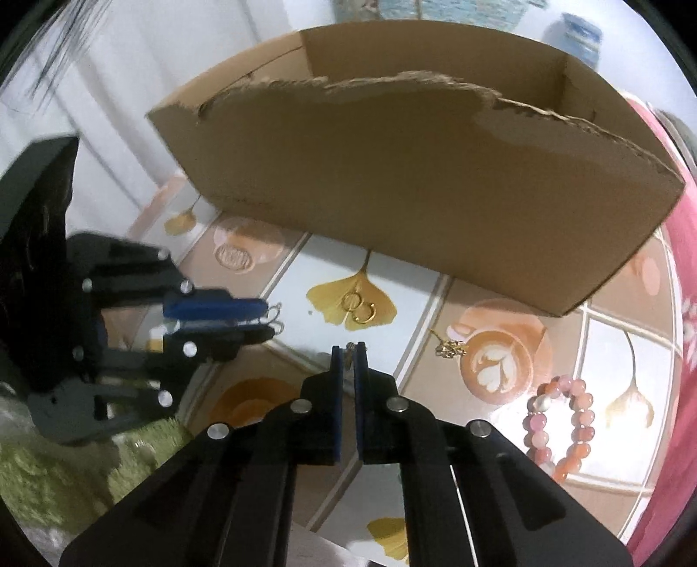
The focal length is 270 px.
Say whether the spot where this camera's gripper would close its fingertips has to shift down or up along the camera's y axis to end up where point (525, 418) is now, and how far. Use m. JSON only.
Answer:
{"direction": "down", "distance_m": 0.023}

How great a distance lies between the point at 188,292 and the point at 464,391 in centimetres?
13.4

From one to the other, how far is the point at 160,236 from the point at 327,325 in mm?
175

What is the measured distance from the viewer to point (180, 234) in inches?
7.27

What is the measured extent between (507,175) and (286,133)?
78 mm

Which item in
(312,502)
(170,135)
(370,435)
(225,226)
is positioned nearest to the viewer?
(370,435)

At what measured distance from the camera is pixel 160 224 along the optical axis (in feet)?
0.652

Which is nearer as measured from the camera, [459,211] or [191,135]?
[459,211]

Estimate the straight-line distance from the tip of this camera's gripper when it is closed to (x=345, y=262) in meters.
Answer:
0.052

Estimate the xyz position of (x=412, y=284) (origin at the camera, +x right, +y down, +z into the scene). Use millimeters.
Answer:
(33, -2, 130)

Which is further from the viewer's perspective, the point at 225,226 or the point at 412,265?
the point at 225,226

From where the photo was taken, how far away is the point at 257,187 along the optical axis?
132 mm

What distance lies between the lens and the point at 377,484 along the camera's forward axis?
0.302 feet

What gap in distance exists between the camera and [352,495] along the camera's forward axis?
9.1 centimetres

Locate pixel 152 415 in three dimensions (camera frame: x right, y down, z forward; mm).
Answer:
(-69, 45, 70)

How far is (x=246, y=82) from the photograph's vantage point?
0.524 ft

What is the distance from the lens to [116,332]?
152 millimetres

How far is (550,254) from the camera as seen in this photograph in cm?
7.6

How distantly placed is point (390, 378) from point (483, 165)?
7.8 cm

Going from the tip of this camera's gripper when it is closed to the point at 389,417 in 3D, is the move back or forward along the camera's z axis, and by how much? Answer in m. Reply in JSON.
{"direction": "back", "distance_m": 0.055}

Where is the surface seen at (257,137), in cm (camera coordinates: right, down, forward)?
(-3.6, -6.3, 9.5)

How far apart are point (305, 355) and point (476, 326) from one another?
0.271ft

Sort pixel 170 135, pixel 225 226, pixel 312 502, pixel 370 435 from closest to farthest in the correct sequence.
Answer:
pixel 370 435 < pixel 312 502 < pixel 170 135 < pixel 225 226

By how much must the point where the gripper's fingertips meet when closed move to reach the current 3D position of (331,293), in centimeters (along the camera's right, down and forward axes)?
(-0.8, -3.4, 0.7)

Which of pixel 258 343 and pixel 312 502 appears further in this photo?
pixel 258 343

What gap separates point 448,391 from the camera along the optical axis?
0.106 meters

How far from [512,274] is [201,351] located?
0.450 feet
